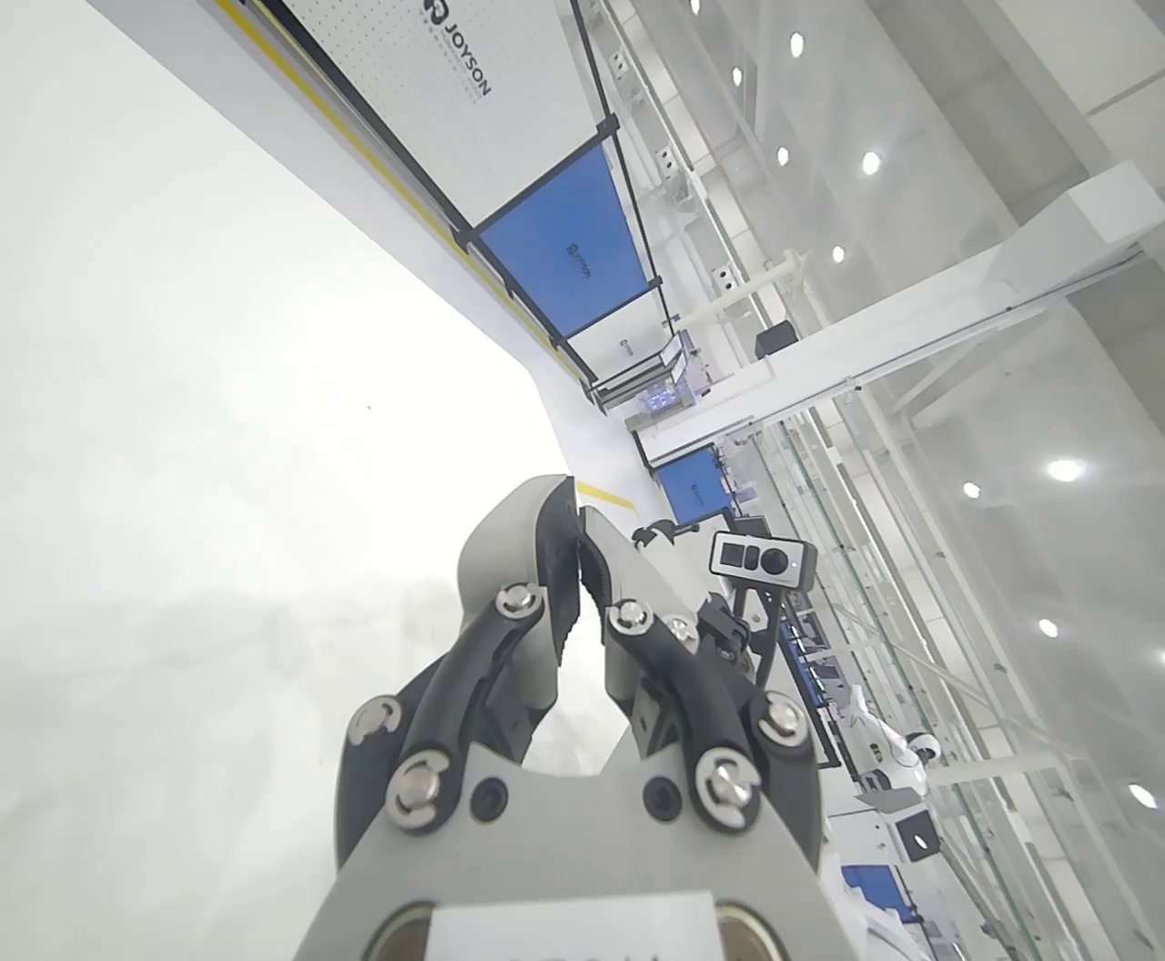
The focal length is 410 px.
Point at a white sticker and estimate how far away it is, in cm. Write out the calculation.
Pixel: (644, 925)
Opposite edges: (430, 926), (716, 926)
Size in pixels = 716 - 430 = 286 px
Physical size: about 3.4 cm
Distance = focal length * physical size / size in pixels = 410 * 3.4 / 286 = 4.9 cm
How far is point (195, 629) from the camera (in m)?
0.171
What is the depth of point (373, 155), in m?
1.664
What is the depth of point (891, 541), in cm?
427.5
